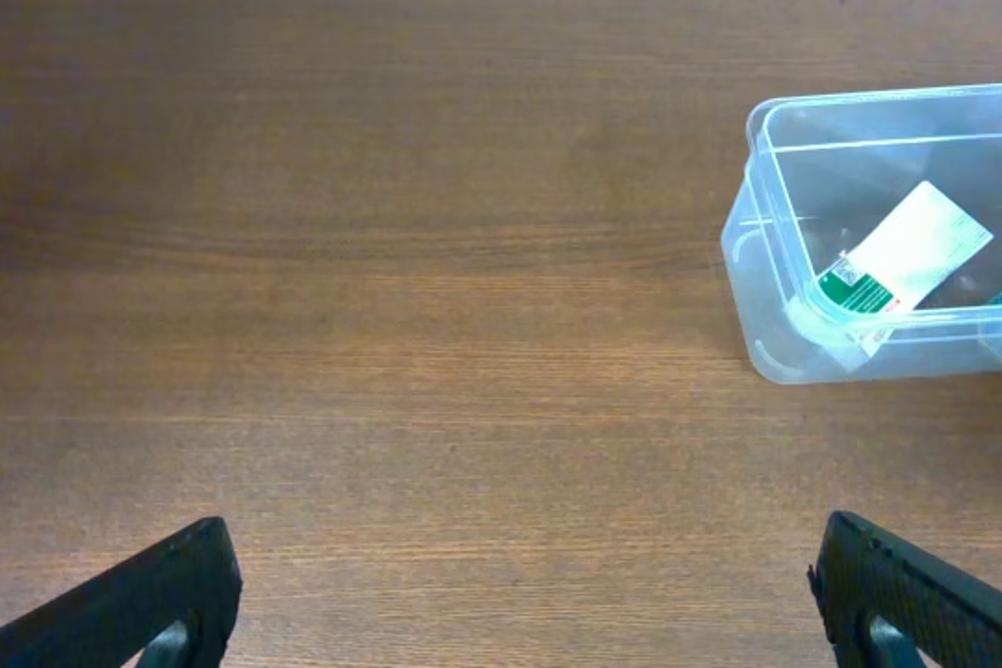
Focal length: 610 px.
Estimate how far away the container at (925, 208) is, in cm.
32.8
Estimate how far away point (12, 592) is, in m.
0.296
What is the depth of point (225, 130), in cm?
42.6
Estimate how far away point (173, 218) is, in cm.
39.4
